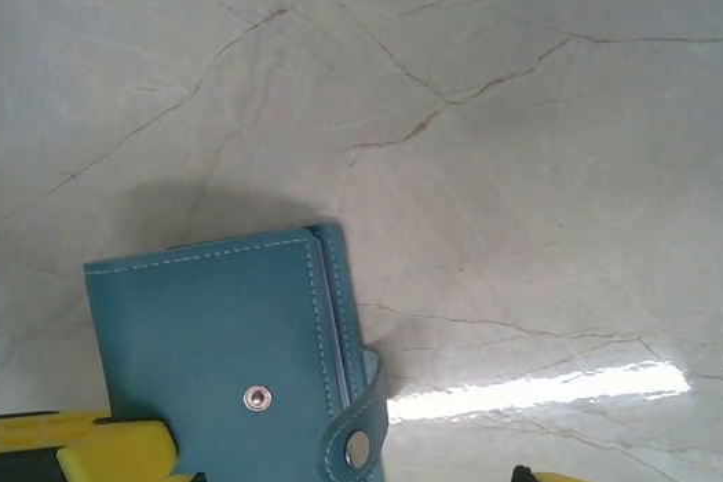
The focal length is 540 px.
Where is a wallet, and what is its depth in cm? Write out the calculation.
Pixel: (229, 343)
Opposite edges: (112, 417), (381, 364)
Size in pixels = sqrt((381 - 112)^2 + (417 - 364)^2) = 274 px
Actual size: about 8.8 cm
Distance = focal length * actual size / size in pixels = 540 * 8.8 / 274 = 17.3 cm
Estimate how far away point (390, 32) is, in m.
0.15
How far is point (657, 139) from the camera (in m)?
0.14
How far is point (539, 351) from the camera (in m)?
0.17
